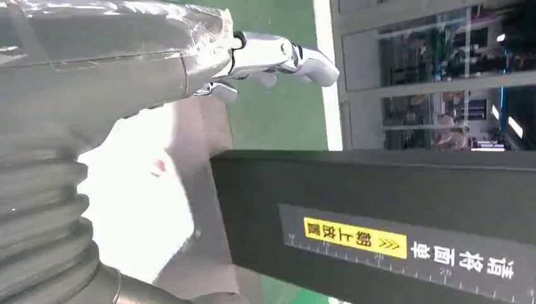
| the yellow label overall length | 9.2cm |
